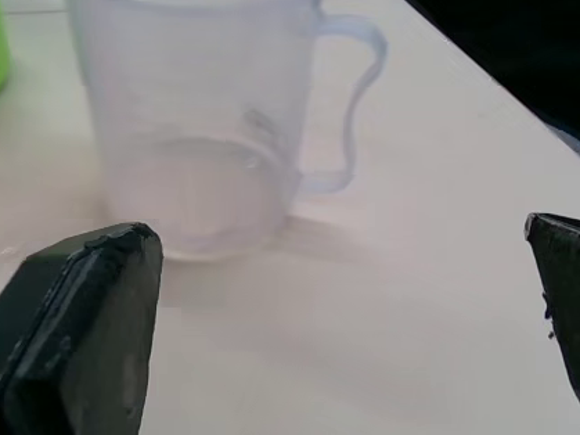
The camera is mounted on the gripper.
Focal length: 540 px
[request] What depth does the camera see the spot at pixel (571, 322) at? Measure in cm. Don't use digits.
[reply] eight centimetres
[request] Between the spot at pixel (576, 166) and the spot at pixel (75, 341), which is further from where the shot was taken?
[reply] the spot at pixel (576, 166)
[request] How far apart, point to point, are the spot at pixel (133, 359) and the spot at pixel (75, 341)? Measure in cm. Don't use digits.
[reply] two centimetres
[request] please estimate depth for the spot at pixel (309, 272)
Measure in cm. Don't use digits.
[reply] twenty-three centimetres
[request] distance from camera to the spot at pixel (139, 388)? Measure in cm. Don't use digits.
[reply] eight centimetres
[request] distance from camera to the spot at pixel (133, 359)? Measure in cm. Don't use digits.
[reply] eight centimetres
